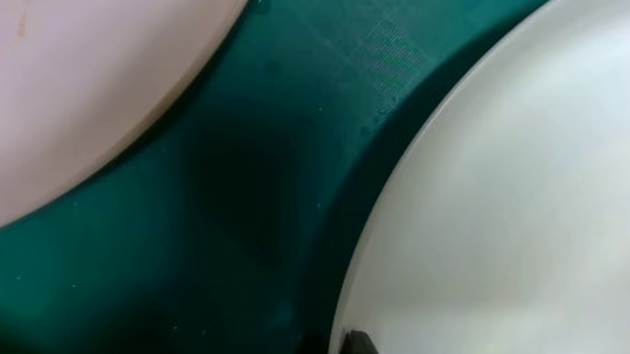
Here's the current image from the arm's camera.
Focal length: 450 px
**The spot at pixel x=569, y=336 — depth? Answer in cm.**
~10 cm

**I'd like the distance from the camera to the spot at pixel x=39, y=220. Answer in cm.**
~9 cm

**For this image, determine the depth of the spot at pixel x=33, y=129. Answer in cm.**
~9 cm

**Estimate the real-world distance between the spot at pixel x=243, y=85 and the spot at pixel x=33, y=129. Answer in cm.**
~4 cm

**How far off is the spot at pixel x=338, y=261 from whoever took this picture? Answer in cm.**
~10 cm

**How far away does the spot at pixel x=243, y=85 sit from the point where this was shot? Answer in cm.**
~9 cm

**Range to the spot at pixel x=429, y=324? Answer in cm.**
~9 cm

